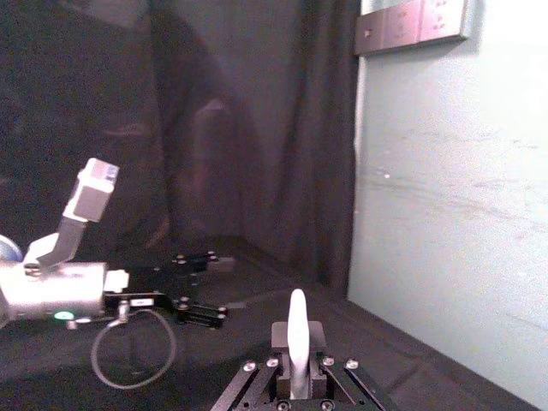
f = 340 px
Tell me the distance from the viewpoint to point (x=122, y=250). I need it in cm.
Approx. 82.3cm.
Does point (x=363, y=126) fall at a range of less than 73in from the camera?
Yes.
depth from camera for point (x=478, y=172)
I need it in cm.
Approx. 68.1cm.
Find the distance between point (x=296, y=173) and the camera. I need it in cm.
Approx. 91.6cm.
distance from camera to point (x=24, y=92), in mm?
Approx. 666mm.
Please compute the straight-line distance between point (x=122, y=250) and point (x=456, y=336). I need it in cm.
Approx. 81.0cm.
